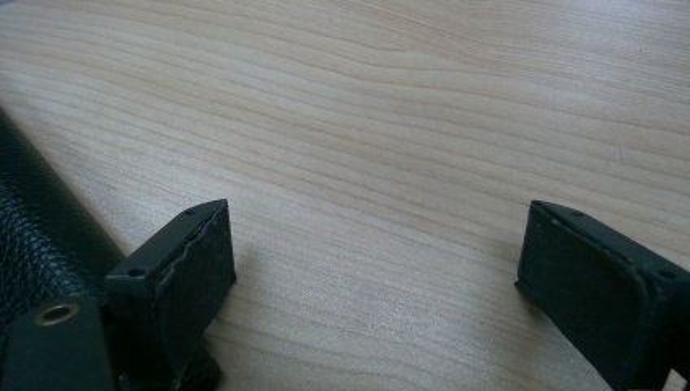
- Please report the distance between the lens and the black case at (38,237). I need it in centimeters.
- 8.2 cm
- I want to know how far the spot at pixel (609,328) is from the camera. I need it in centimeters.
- 6.2 cm
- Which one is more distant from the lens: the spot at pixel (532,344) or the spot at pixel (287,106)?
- the spot at pixel (287,106)
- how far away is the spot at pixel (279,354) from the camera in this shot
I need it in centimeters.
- 8.9 cm
